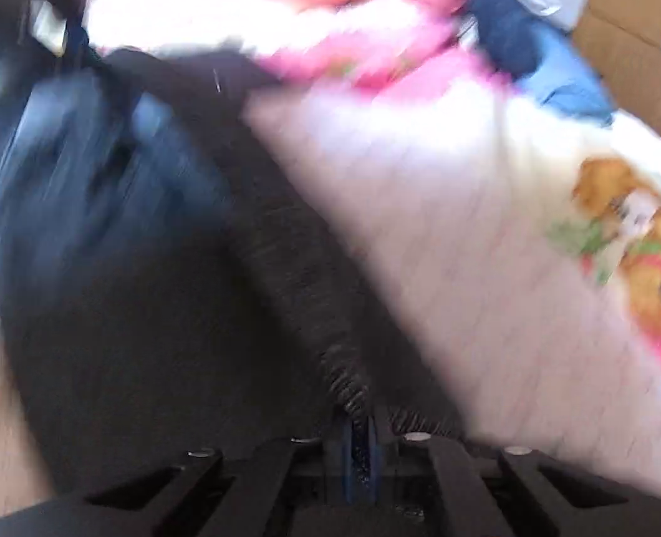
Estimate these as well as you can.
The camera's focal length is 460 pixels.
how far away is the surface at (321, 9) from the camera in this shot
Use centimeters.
70.1 centimeters.
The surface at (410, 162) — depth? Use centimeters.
43.7 centimeters.
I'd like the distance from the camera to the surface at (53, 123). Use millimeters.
295 millimeters.
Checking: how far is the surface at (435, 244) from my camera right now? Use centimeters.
34.8 centimeters.
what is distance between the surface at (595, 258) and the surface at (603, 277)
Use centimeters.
3.6 centimeters.
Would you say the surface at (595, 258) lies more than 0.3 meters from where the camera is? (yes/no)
Yes.
